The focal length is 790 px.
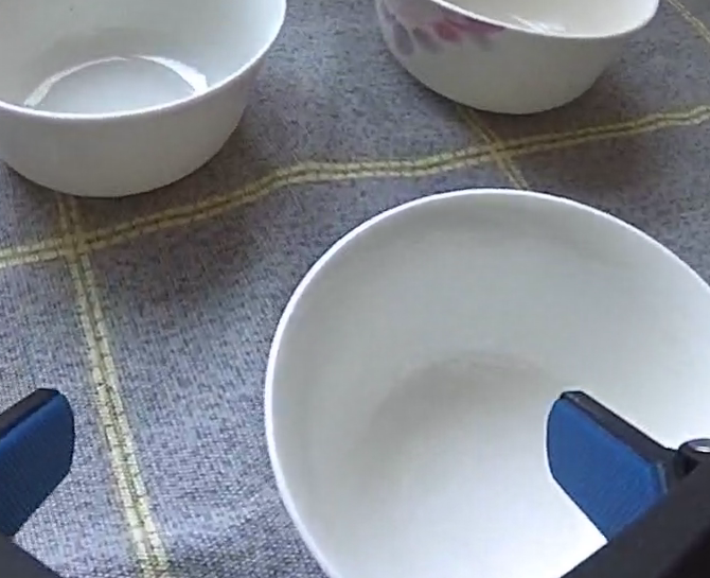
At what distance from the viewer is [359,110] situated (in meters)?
0.275

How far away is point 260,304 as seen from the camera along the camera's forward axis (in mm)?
223

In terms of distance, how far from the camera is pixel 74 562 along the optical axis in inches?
6.72

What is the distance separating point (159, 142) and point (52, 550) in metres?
0.110

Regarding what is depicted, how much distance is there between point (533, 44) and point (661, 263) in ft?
0.298

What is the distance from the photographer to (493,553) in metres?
0.182

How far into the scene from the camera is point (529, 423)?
7.88 inches

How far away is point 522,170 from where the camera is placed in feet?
0.896

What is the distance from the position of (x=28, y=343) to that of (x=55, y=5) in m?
0.122

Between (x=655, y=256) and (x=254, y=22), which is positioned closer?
(x=655, y=256)

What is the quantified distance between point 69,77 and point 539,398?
18.8 centimetres

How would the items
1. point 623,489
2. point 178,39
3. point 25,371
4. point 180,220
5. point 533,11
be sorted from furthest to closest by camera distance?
point 533,11
point 178,39
point 180,220
point 25,371
point 623,489

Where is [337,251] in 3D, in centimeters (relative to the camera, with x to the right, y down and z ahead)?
(-0.4, -0.8, 16.6)

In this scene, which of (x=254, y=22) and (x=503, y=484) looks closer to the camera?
(x=503, y=484)

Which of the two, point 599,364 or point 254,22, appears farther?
point 254,22

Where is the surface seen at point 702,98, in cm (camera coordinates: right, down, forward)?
(15.3, -8.0, 31.7)

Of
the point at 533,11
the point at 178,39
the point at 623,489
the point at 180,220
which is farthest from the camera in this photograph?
the point at 533,11

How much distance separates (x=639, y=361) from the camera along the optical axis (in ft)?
0.608

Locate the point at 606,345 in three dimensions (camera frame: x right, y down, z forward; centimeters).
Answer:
(6.3, 1.5, 19.0)

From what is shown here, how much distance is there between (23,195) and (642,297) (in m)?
0.183

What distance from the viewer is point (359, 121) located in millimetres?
271

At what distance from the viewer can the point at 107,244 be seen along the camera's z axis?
229 mm

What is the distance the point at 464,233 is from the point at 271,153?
93mm
